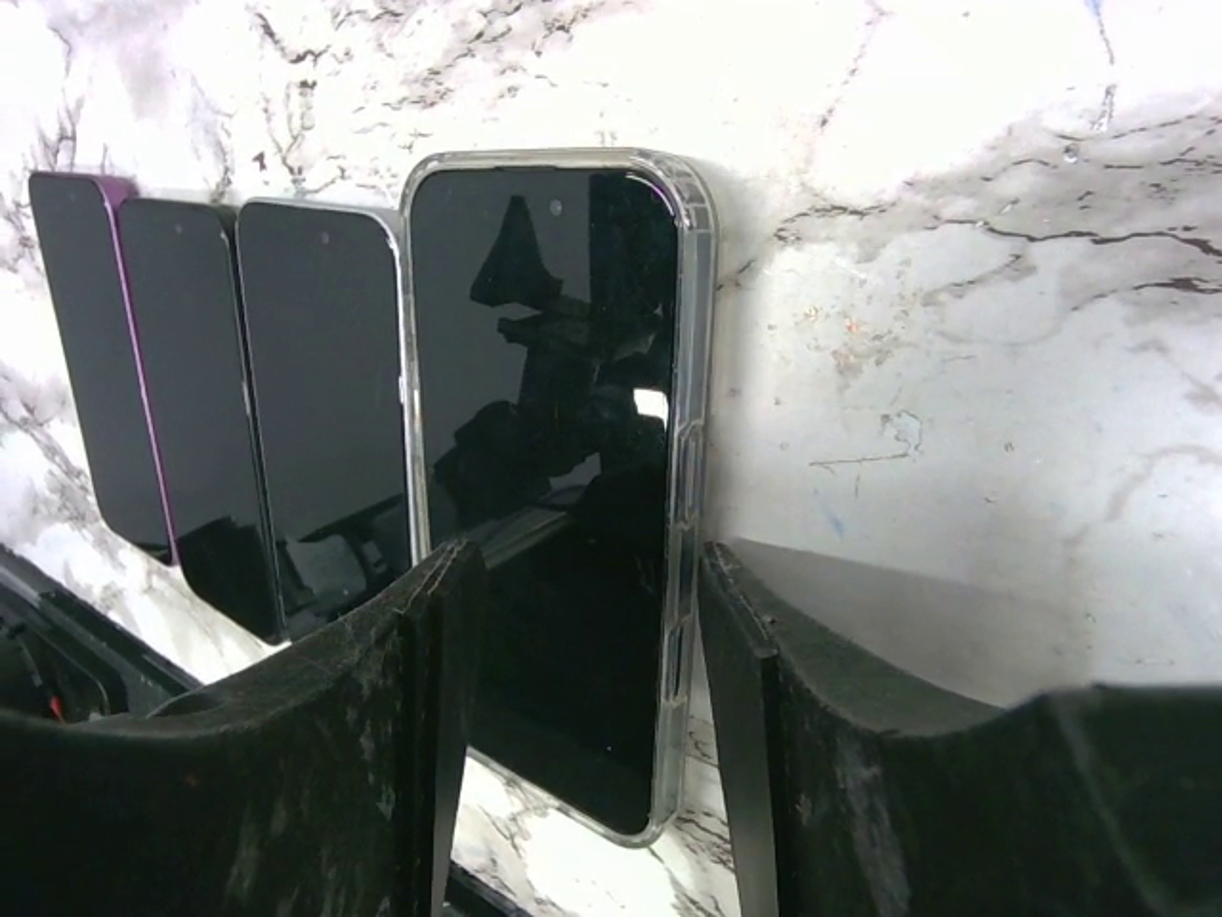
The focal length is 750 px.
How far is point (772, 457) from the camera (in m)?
0.139
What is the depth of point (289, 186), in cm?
20.4
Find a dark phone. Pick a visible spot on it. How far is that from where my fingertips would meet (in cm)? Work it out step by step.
Where the fingertips would meet: at (587, 562), depth: about 14.9 cm
Dark phone: at (176, 243), depth: about 22.8 cm
Ahead = object depth - fingertip depth = 22.8 - 14.9 = 7.9 cm
Right of the fingertips: about -13.0 cm
Down from the fingertips: about -8.7 cm
Total distance = sqrt(ahead^2 + right^2 + down^2) = sqrt(7.9^2 + (-13.0)^2 + (-8.7)^2) = 17.5 cm
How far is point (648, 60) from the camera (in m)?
0.134
